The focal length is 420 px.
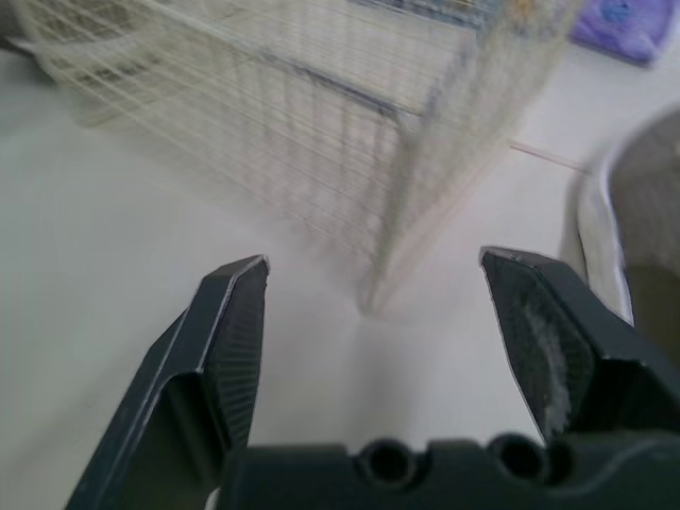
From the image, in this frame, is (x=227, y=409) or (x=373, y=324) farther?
(x=373, y=324)

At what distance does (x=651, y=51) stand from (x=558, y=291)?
1.658ft

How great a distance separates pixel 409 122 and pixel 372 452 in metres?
0.089

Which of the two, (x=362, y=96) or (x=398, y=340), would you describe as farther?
(x=398, y=340)

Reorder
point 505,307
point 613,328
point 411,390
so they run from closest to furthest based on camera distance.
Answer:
point 613,328 → point 505,307 → point 411,390

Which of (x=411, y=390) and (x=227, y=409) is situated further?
(x=411, y=390)

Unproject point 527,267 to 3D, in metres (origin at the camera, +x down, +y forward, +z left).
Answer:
(0.003, 0.078, -0.037)

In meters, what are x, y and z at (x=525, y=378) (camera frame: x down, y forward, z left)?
(0.025, 0.079, -0.037)

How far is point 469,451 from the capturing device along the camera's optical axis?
56 millimetres

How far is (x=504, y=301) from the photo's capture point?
0.090 meters

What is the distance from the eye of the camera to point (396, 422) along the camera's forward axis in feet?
0.526

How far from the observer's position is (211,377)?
63 mm

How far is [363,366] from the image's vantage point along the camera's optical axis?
176 mm

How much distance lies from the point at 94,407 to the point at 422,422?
0.128 metres

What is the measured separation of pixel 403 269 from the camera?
0.213 meters

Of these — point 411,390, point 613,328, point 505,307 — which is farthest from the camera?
point 411,390

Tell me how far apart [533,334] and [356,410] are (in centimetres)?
10.3

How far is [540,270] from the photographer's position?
0.248 feet

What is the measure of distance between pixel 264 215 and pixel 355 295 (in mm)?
72

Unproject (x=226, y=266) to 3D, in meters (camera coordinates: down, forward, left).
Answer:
(0.003, 0.091, 0.024)

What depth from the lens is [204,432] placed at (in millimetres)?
65

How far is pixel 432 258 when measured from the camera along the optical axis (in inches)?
8.68

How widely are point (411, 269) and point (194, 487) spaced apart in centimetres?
16.5
